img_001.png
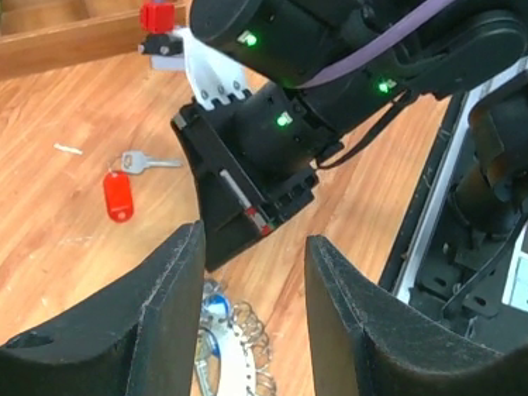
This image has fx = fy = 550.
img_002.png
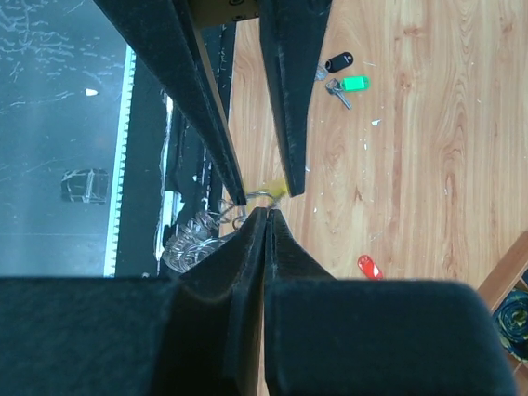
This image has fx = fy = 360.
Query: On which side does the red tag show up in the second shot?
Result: Right
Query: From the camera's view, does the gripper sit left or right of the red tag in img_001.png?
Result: Right
